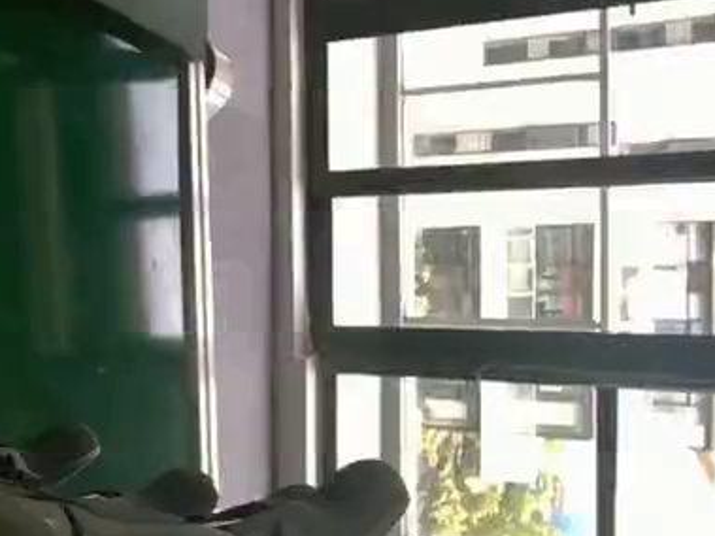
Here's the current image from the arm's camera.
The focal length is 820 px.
### Give me the depth of the spot at pixel (49,180).
[A] 0.6 m
[B] 0.4 m
[C] 1.3 m
[D] 0.9 m
[A] 0.6 m

### Estimate, in the real 3D scene, the distance from the spot at pixel (49,180) to the spot at pixel (104,91).
[A] 0.1 m
[B] 0.2 m
[A] 0.1 m

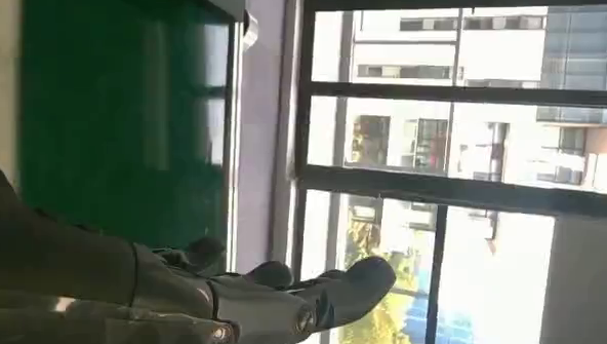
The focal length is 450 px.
### Give me the depth of the spot at pixel (389,137).
[A] 3.9 m
[B] 1.9 m
[C] 5.7 m
[D] 2.7 m
[D] 2.7 m

### Estimate, in the real 3D scene, the distance from the spot at pixel (389,137) to the spot at pixel (116,20).
[A] 0.6 m
[B] 2.3 m
[C] 1.2 m
[D] 0.3 m
[B] 2.3 m

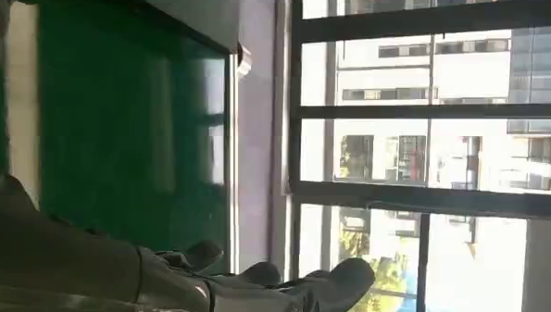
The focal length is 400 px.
### Give me the depth of the spot at pixel (369,154).
[A] 2.7 m
[B] 1.5 m
[C] 0.8 m
[A] 2.7 m

### Estimate, in the real 3D scene, the distance from the spot at pixel (369,42) to the spot at pixel (344,84).
[A] 0.5 m
[B] 0.3 m
[B] 0.3 m

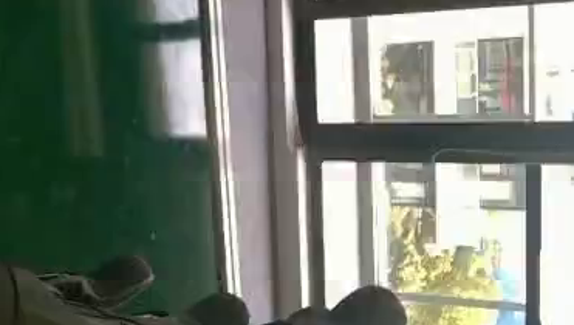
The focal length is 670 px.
### Give me the depth of the spot at pixel (461,70).
[A] 4.9 m
[B] 2.7 m
[B] 2.7 m

### Estimate, in the real 3D scene, the distance from the spot at pixel (571,285) to the spot at pixel (461,70).
[A] 0.9 m
[B] 1.9 m
[A] 0.9 m

